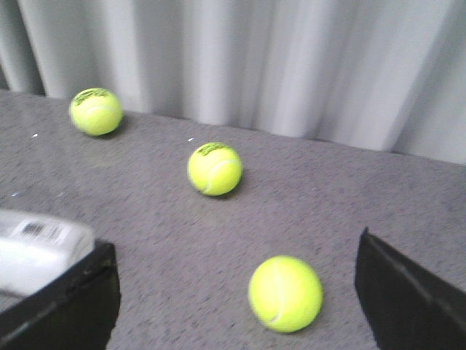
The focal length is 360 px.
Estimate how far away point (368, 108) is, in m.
0.56
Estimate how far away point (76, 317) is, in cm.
8.7
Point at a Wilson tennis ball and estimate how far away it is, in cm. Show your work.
Pixel: (96, 113)
Endpoints: (71, 119), (119, 103)
Span in the image = sqrt((119 - 71)**2 + (119 - 103)**2) = 51 px
Real span ~ 7.0 cm
Distance = focal length * real span / span in the image = 360 * 7.0 / 51 = 49.4 cm
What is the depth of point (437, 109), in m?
0.57
